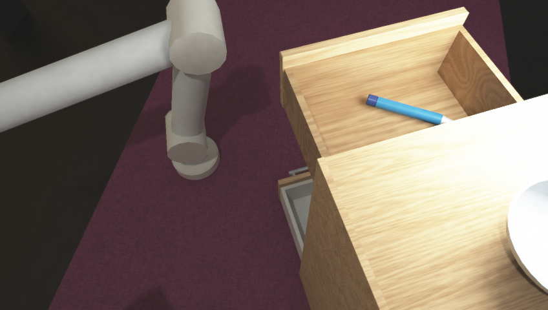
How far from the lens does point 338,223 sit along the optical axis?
324 mm

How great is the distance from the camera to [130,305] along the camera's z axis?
0.782 meters

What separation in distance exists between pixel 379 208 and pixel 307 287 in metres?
0.463

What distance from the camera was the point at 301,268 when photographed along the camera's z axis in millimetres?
730

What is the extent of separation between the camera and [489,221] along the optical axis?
303mm

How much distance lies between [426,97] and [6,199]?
76.58 inches

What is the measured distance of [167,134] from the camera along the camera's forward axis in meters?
0.817

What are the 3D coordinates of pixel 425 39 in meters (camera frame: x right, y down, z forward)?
(0.188, -0.143, 0.447)

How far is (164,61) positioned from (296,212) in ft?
1.526

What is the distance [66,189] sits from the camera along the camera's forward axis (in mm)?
1736

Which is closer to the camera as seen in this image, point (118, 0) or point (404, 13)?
point (404, 13)

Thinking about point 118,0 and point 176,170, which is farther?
point 118,0

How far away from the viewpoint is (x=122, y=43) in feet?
1.856

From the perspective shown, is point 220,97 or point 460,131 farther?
point 220,97

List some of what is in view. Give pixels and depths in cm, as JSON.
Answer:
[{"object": "marker", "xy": [407, 110], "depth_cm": 46.9}]

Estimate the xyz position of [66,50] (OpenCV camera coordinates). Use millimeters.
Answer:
(-1263, -640, 2196)

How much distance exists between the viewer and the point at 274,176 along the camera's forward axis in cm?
92.3

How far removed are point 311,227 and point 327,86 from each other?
185 millimetres
